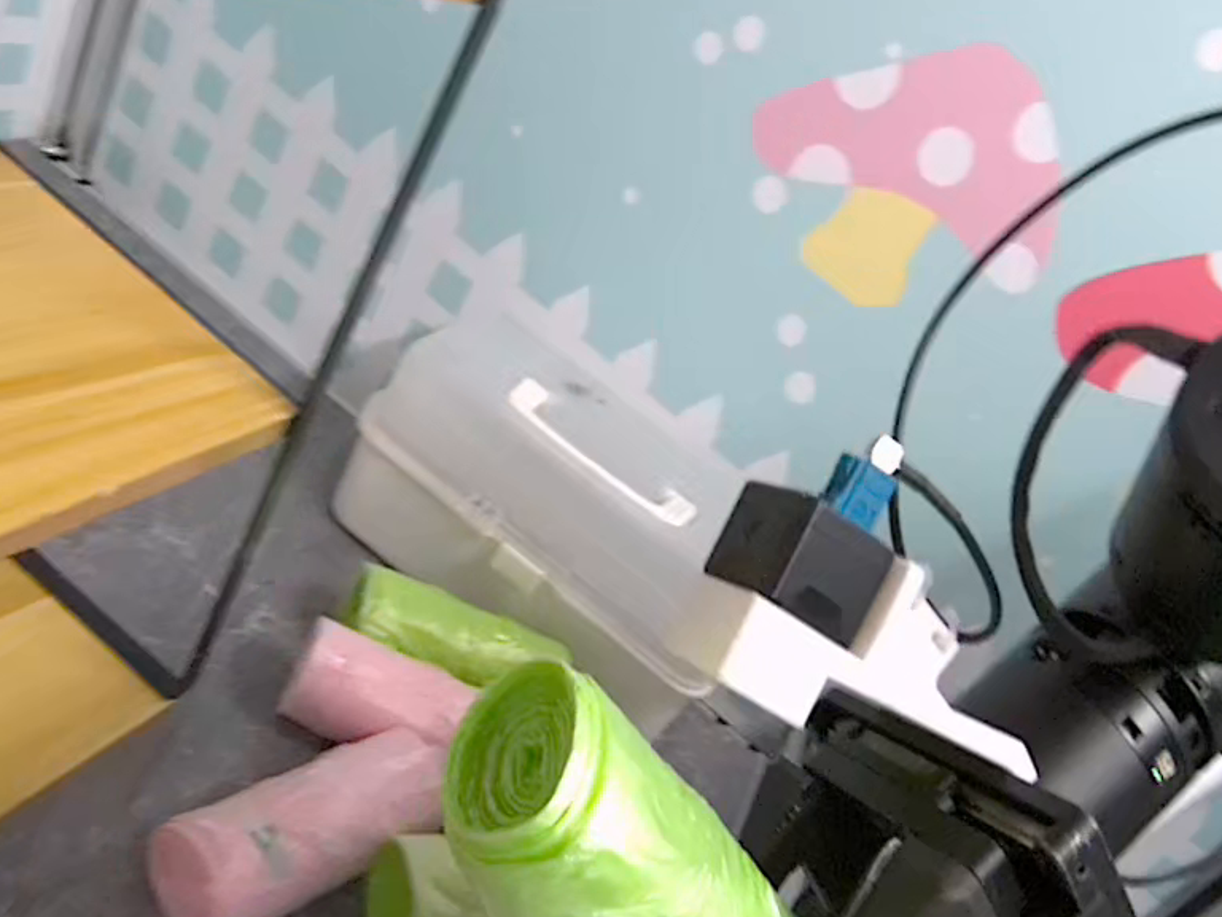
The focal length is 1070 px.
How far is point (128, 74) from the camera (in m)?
0.86
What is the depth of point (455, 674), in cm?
59.8
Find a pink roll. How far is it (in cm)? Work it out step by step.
Position in the image: (279, 844)
Endpoints: (280, 775), (330, 890)
Span in pixels = √((330 − 280)² + (890 − 775)²) = 125 px
True span ≈ 5.1 cm
Depth = focal length × true span / span in pixels = 1070 × 5.1 / 125 = 43.7 cm
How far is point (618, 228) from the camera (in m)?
0.75
